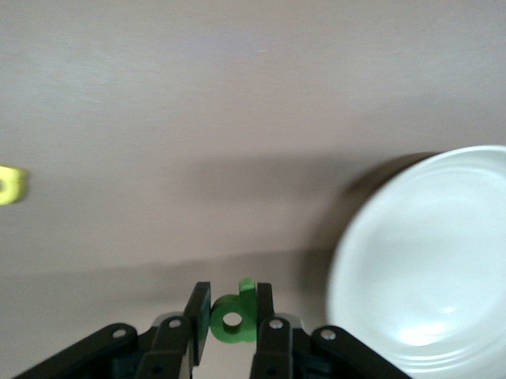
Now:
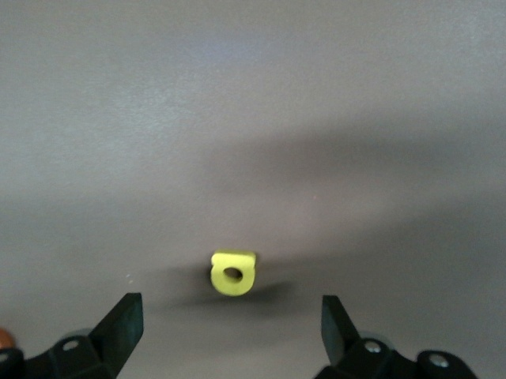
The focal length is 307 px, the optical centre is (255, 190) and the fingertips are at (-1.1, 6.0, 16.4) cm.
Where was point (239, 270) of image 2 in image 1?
[4, 182]
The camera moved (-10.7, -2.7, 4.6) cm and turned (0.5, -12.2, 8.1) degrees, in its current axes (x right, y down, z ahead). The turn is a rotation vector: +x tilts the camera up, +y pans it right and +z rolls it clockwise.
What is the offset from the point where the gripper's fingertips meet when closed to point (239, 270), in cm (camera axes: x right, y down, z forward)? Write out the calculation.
In image 1: (4, 182)
Lens distortion: small
Corrected for the turn = (4, 182) rotated by (-0.5, 12.2, -8.1) degrees = (99, 212)
Shift in x = 99 − 239 = -140 px
Pixels from centre = 99 − 255 = -156 px
Depth = (focal length × move right − pixels from centre × move ahead) ÷ shift = (307 × (-10.7) − (-156) × 4.6) ÷ (-140) = (-3284.9 − (-717.6)) ÷ (-140) = -2567.3 ÷ (-140) = 18.3 cm
Right of the camera = (x − centre x) × depth ÷ focal length = (239 − 255) × 18.3 ÷ 307 = -1.0 cm
Down from the camera = (y − centre y) × depth ÷ focal length = (270 − 190) × 18.3 ÷ 307 = 4.8 cm
Offset = (right, down, depth) − fingertips = (-1.0, 4.8, 18.3) − (-1.1, 6.0, 16.4) = (0.1, -1.2, 1.9) cm
Between the fingers? no
